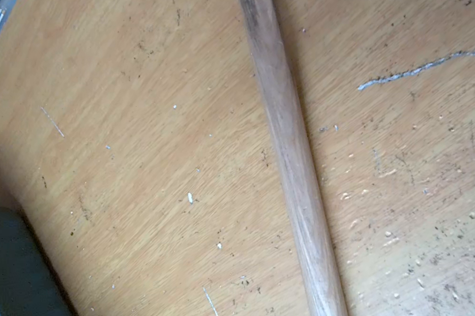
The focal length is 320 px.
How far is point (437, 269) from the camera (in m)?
0.187
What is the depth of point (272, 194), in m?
0.233
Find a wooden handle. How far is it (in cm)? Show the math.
Pixel: (322, 303)
Edges: (270, 130), (304, 122)
Apparent size = sqrt((304 - 270)^2 + (130 - 122)^2) = 35 px
Actual size: about 2.2 cm
Distance from the camera = focal length * actual size / apparent size = 320 * 2.2 / 35 = 20.1 cm
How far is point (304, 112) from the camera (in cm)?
21.8
